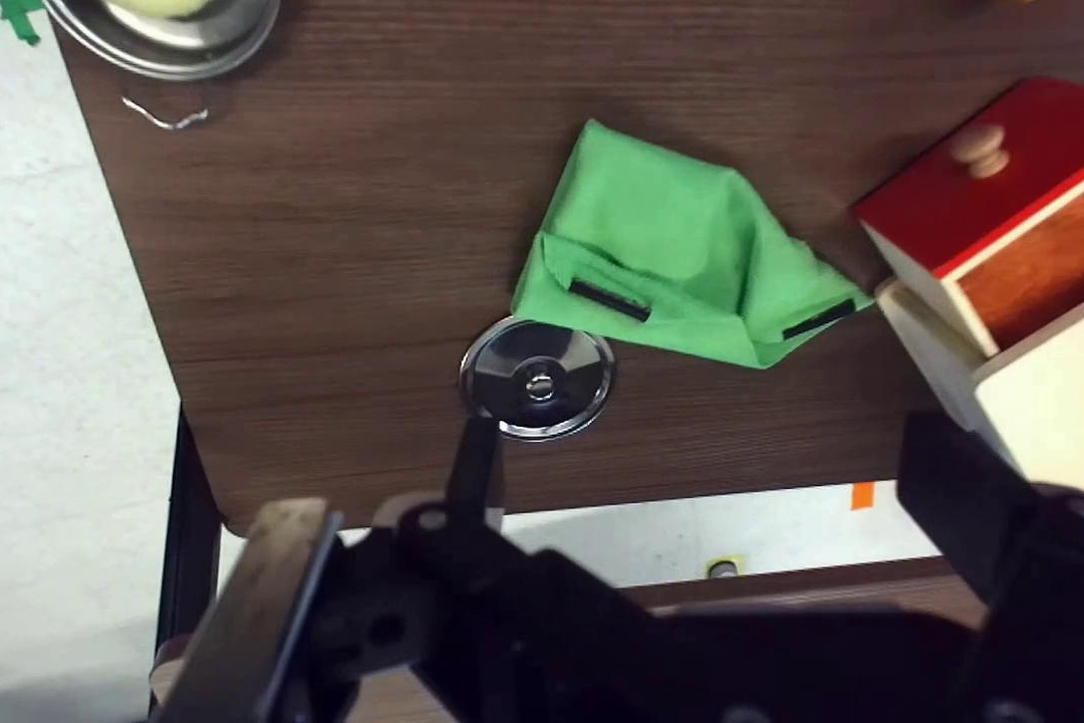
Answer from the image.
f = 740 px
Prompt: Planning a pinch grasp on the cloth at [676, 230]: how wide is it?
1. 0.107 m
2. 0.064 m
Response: 1

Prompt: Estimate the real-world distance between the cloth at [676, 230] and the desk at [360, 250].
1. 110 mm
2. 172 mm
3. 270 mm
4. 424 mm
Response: 2

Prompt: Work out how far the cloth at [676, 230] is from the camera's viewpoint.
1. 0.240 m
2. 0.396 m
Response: 2

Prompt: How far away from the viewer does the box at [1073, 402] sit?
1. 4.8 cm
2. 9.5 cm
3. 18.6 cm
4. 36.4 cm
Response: 4

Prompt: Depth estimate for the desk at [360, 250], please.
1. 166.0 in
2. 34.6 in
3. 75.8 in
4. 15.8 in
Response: 4

